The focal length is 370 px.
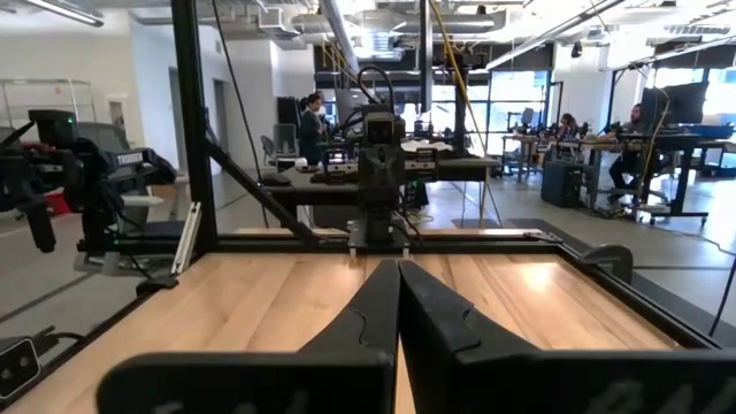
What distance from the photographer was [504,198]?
15.694ft

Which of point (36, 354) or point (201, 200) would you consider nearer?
point (36, 354)

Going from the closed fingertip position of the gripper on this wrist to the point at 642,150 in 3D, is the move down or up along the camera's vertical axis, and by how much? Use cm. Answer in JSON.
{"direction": "up", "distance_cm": 60.6}

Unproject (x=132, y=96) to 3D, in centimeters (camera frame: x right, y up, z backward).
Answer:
(-290.5, 141.3, -462.8)

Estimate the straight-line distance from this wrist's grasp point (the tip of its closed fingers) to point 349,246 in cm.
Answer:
65.4

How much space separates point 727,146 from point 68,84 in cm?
709.2

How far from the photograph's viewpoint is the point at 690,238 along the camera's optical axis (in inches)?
128.49

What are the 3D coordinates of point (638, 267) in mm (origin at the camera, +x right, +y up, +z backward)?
(1965, -418, -2662)

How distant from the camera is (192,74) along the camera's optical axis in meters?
0.70

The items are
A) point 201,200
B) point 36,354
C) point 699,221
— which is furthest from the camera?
point 699,221

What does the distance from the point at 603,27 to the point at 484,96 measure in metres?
1.67

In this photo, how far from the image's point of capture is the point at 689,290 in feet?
7.67

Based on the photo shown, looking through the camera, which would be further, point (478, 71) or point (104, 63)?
point (478, 71)

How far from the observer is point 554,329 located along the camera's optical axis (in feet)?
1.56

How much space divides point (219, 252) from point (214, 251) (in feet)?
0.06

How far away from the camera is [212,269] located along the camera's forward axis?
0.68 m

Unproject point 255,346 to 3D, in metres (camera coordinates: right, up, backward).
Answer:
(-0.132, -0.165, -0.447)

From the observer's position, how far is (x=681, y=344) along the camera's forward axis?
1.448 feet

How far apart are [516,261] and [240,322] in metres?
0.50

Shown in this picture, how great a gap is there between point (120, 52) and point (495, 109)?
16.211 feet

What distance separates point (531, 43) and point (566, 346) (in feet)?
18.20

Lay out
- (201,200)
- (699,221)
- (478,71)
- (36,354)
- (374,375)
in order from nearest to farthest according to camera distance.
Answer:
1. (374,375)
2. (36,354)
3. (201,200)
4. (699,221)
5. (478,71)

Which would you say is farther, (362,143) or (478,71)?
(478,71)

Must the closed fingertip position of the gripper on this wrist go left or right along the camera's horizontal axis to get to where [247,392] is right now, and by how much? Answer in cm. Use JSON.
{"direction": "left", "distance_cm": 2.2}

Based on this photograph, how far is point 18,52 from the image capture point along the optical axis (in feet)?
13.79

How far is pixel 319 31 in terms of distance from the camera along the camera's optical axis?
16.654ft

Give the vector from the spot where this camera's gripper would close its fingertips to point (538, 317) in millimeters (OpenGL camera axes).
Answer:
(223, -128, -393)
